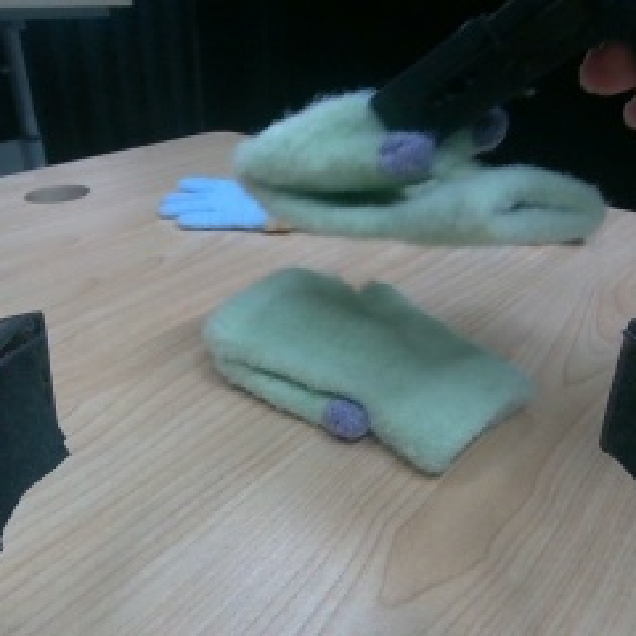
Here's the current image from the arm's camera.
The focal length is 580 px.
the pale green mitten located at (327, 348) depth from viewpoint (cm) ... 21
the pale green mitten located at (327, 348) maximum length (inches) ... 4
